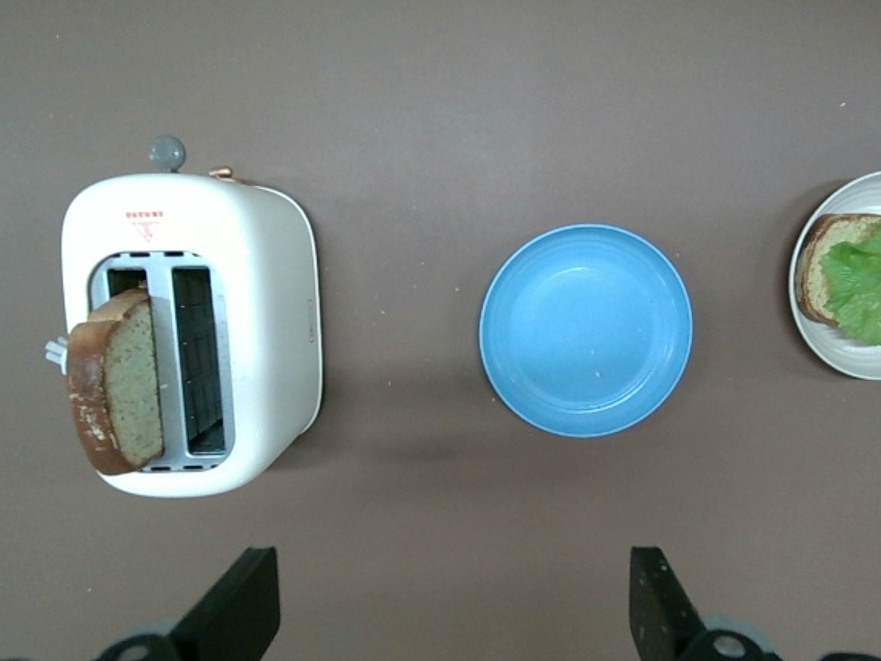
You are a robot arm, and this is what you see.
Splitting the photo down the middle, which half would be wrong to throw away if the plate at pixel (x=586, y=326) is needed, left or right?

right

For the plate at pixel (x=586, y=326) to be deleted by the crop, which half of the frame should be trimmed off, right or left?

right

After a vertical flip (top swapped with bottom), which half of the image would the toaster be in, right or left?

left

